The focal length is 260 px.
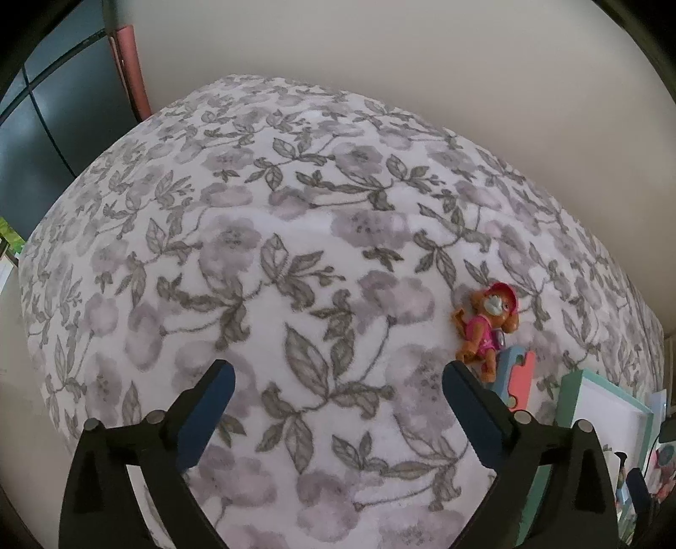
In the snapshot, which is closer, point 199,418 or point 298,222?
point 199,418

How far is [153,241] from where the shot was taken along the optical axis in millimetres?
225

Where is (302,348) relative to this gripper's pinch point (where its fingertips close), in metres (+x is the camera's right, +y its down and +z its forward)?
(-0.026, 0.009, 0.060)

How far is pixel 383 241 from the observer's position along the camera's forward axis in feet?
0.771

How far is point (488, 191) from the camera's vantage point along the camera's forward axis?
0.283 meters

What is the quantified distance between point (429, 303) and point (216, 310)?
0.586 feet

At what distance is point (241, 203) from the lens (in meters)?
0.249

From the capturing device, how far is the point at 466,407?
8.5cm

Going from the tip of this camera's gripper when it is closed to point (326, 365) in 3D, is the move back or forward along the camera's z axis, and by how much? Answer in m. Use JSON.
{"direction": "forward", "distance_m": 0.055}

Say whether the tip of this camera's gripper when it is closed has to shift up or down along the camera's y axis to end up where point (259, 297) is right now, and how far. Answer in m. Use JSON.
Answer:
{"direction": "up", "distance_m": 0.029}

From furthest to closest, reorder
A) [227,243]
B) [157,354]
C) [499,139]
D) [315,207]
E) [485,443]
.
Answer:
[499,139] > [315,207] > [227,243] > [157,354] > [485,443]

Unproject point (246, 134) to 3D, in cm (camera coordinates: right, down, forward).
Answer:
(-13.2, -22.8, 31.2)

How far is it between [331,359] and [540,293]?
233 millimetres

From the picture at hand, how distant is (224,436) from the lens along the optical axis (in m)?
0.157

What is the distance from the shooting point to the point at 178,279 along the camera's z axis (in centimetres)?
20.8

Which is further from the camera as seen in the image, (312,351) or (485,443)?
(312,351)

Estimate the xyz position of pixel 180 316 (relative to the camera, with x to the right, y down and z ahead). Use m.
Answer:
(-0.135, 0.022, 0.194)

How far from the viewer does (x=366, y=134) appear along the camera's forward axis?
1.042ft

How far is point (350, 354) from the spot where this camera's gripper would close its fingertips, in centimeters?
6.2

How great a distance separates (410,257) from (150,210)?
30.1 cm

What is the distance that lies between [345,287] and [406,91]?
39.8cm

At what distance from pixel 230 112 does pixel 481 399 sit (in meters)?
0.502

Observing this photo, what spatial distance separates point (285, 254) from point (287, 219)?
3.5cm

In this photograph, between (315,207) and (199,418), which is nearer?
(199,418)

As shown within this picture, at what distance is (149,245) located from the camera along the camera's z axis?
0.223 meters

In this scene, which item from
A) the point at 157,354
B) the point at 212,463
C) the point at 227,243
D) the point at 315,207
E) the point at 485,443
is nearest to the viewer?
the point at 485,443

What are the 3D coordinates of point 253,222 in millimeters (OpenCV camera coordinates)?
(-80, -65, 234)
